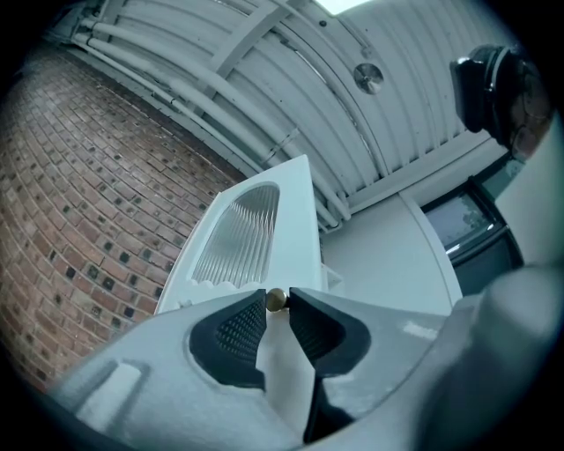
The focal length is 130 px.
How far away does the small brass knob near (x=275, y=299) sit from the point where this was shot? The small brass knob near (x=275, y=299) sits 107 mm from the camera.
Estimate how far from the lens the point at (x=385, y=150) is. The distance from the camera to the point at (x=385, y=150) comes out to 1058 mm.
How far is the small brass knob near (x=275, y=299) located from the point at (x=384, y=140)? A string stretched from the small brass knob near (x=275, y=299) to the point at (x=384, y=140) would measure 1615 mm.
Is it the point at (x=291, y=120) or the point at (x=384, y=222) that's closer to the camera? Of the point at (x=291, y=120) and the point at (x=384, y=222), the camera is closer to the point at (x=291, y=120).
